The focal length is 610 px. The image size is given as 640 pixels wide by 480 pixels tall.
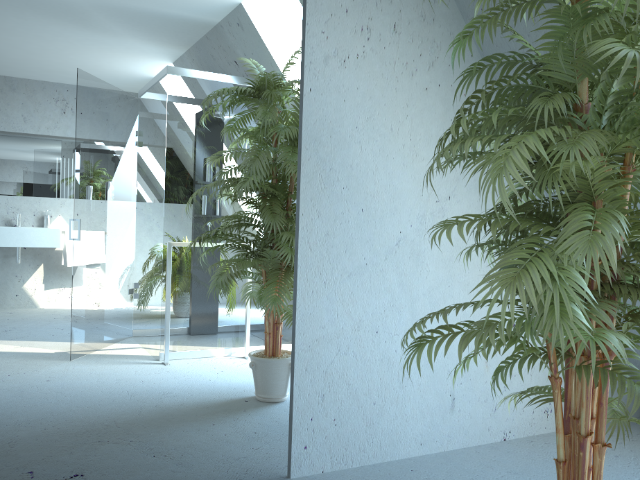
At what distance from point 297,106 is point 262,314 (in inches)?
32.4

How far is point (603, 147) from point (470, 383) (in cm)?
155

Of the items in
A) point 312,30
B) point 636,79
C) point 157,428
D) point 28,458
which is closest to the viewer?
point 636,79

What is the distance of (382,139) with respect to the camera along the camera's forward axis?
2.58 meters

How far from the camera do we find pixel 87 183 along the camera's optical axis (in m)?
2.07

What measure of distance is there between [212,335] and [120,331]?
13.0 inches

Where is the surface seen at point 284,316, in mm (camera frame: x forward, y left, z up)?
(2420, 139, -302)

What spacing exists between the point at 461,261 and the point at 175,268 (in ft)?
4.28

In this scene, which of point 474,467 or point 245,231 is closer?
point 245,231

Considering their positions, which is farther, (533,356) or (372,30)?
(372,30)

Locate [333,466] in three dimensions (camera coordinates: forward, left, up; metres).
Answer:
(2.53, -0.05, -0.93)

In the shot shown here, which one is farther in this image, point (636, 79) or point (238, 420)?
point (238, 420)

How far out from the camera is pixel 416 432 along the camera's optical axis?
272 centimetres

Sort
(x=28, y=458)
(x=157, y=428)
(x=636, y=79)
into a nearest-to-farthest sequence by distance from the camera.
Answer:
(x=636, y=79) < (x=28, y=458) < (x=157, y=428)

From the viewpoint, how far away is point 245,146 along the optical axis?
232 cm

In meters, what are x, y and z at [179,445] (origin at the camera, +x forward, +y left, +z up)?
(2.24, 0.51, -0.75)

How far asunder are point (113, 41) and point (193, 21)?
298 mm

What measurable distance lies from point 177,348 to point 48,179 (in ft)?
2.39

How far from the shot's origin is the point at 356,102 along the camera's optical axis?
252cm

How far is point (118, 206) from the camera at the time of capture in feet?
6.95

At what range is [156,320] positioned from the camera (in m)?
2.19

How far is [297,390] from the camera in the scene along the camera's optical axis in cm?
244

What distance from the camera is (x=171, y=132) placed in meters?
2.19
